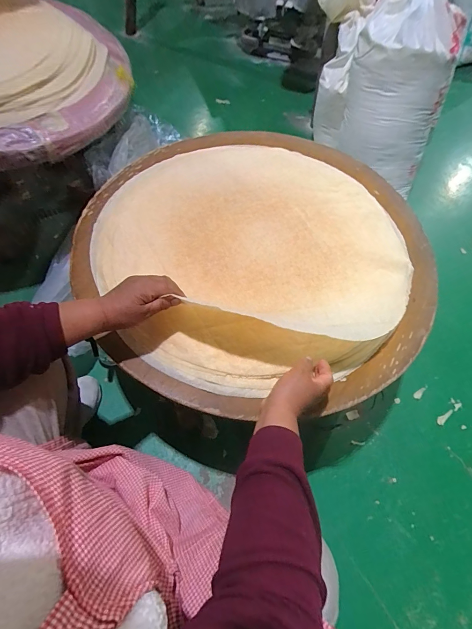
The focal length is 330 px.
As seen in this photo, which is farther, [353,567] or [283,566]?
[353,567]

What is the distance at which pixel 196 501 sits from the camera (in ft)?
1.773

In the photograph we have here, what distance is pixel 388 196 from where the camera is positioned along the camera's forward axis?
31.66 inches

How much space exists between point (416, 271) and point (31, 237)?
3.756 ft

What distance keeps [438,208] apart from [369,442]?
1.044 m

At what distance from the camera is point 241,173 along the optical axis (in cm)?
80.2

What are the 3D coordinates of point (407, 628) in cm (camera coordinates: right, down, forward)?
(35.4, 64.8, 67.4)

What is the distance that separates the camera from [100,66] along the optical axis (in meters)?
0.794

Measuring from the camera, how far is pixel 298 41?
1.603 m

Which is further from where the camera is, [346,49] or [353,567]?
[346,49]

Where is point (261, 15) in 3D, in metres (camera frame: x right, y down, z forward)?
(0.116, -1.386, 1.514)

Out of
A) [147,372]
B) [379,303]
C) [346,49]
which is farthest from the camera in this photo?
[346,49]

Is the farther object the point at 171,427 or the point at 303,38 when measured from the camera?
the point at 303,38

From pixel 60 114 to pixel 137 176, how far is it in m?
0.209

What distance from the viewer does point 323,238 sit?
70.2 cm

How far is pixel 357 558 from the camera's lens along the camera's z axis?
0.726 m

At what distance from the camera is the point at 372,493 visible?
792mm

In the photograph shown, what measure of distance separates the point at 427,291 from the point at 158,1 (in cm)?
257.3

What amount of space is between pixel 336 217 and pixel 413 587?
0.825m

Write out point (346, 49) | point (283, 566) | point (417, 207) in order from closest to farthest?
point (283, 566)
point (346, 49)
point (417, 207)

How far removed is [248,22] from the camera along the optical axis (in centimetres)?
156.1

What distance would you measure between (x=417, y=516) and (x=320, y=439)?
27.2cm

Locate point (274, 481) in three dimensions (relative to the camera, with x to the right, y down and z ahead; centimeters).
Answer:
(4.2, 18.2, 35.5)
